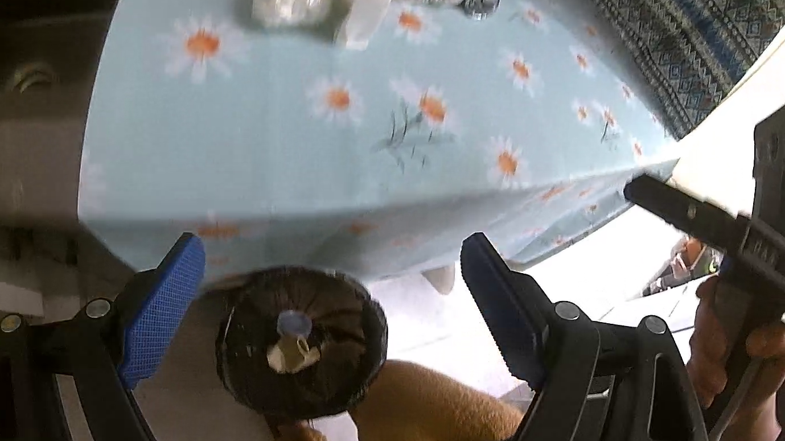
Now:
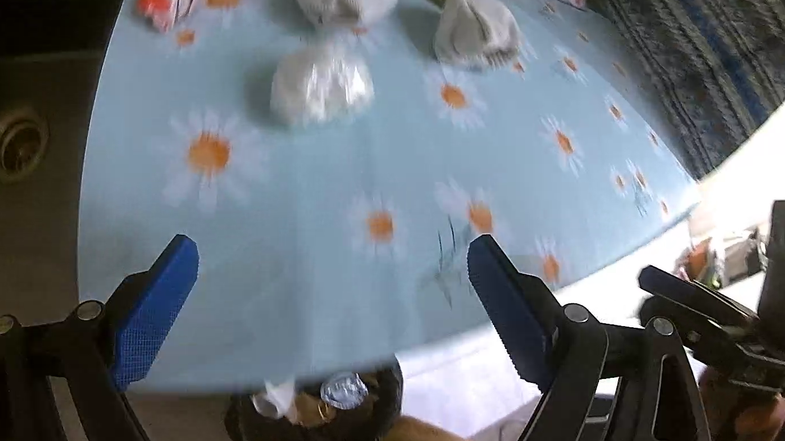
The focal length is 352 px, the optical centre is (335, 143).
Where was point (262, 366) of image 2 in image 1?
[229, 203]
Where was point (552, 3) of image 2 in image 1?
out of view
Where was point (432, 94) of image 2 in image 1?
[390, 19]
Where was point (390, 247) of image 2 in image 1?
[347, 117]
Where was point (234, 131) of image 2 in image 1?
[224, 31]
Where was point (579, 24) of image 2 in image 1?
out of view
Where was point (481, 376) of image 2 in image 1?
[475, 354]
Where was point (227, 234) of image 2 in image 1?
[211, 96]
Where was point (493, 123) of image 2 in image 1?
[447, 44]
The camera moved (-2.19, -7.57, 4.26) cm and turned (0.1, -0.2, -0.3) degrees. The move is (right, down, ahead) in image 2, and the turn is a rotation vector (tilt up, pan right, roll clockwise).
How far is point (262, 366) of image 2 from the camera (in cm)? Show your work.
Same point in image 1: (229, 203)
Lens distortion: too large to triangulate
Depth by eye ≈ 14.2 cm
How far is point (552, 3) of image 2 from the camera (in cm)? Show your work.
Same point in image 1: out of view, so can't triangulate
Depth by eye ≈ 46.2 cm
